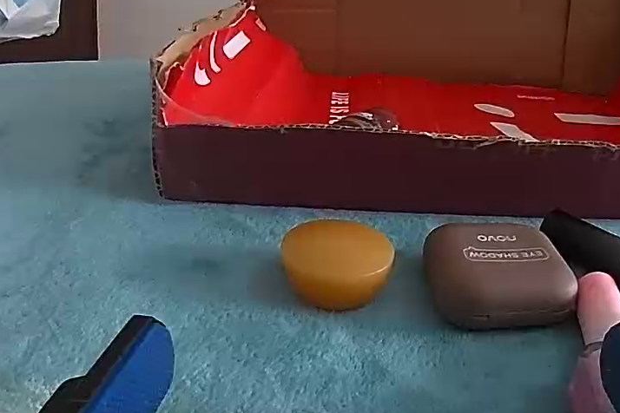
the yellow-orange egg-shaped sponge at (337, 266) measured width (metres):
0.035
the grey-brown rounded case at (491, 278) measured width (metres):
0.050
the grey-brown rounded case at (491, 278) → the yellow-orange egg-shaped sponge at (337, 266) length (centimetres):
4.9
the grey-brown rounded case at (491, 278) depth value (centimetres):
16.5
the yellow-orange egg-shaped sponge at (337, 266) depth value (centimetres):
16.6
